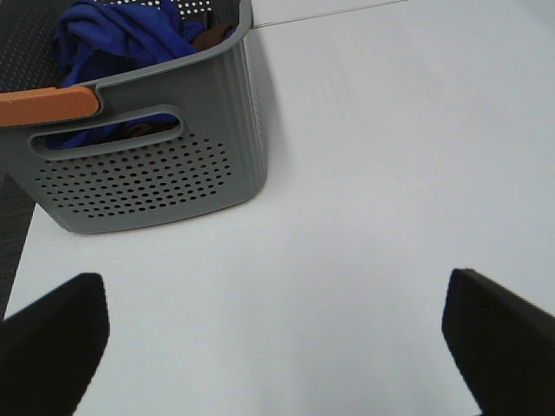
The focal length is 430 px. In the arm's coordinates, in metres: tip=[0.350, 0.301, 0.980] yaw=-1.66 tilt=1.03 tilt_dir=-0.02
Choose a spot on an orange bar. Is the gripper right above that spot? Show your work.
Orange bar: at (48, 106)
Spot straight below the gripper: below the picture
Offset right in the picture ~ -0.169 m
Offset up in the picture ~ 0.187 m
Picture right, in the arm's axes = (cos(yaw), sin(yaw)) = (cos(-1.66), sin(-1.66)) = (-0.089, -0.996)
Picture up, in the arm's axes = (-sin(yaw), cos(yaw)) = (0.996, -0.089)
Move = offset right * picture right + offset up * picture up = -0.169 * (-0.089, -0.996) + 0.187 * (0.996, -0.089) = (0.201, 0.152) m
Target = tip + move = (0.350, 0.301) + (0.201, 0.152) = (0.551, 0.453) m
Distance to move = sqrt(0.201**2 + 0.152**2) = 0.252 m
Lined up (within 0.02 m)? 0.252 >= 0.02, so no
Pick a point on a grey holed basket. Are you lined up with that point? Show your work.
Grey holed basket: at (147, 173)
Spot straight below the gripper: below the picture
Offset right in the picture ~ -0.131 m
Offset up in the picture ~ 0.201 m
Picture right, in the arm's axes = (cos(yaw), sin(yaw)) = (cos(-1.66), sin(-1.66)) = (-0.089, -0.996)
Picture up, in the arm's axes = (-sin(yaw), cos(yaw)) = (0.996, -0.089)
Move = offset right * picture right + offset up * picture up = -0.131 * (-0.089, -0.996) + 0.201 * (0.996, -0.089) = (0.212, 0.113) m
Target = tip + move = (0.350, 0.301) + (0.212, 0.113) = (0.562, 0.414) m
Distance to move = sqrt(0.212**2 + 0.113**2) = 0.240 m
Lined up (within 0.02 m)? 0.240 >= 0.02, so no
